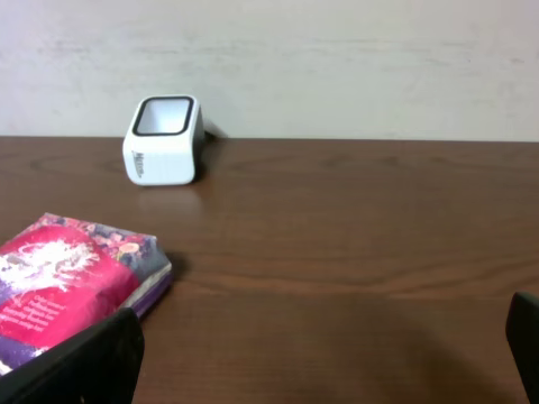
What is the depth value of the purple-pink pouch? [cm] Just the number.
Answer:
26.1
From the wrist camera, does the purple-pink pouch show up left or right of the gripper?
Answer:
left
